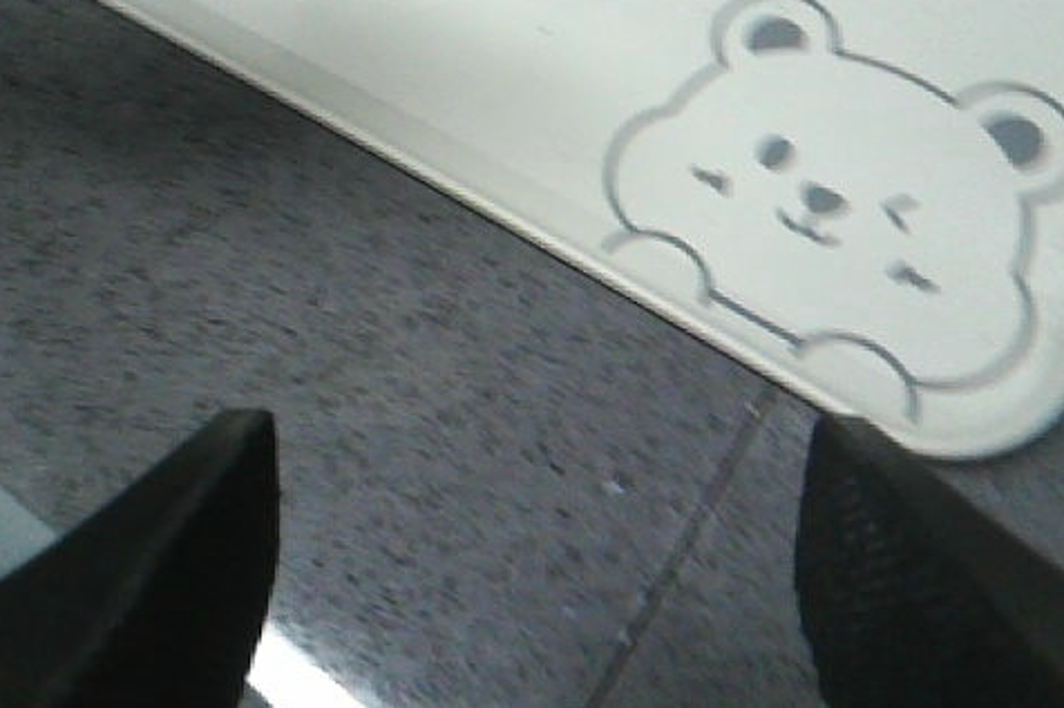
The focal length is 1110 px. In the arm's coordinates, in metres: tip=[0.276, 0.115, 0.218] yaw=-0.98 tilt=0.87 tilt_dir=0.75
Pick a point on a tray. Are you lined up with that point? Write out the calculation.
Tray: at (819, 27)
Where the gripper would land if it went straight down: (653, 657)
Error right in the image ≈ 0.056 m
Error up in the image ≈ 0.175 m
Image right, in the arm's axes = (cos(yaw), sin(yaw)) = (cos(-0.98), sin(-0.98)) = (0.557, -0.830)
Image up, in the arm's axes = (-sin(yaw), cos(yaw)) = (0.830, 0.557)
Move = error right · image right + error up · image up = 0.056 · (0.557, -0.830) + 0.175 · (0.830, 0.557) = (0.176, 0.051) m
Goal = tip + move = (0.276, 0.115) + (0.176, 0.051) = (0.452, 0.166) m
Length of the move = √(0.176² + 0.051²) = 0.183 m
Lined up (within 0.02 m)? 0.183 ≥ 0.02, so no
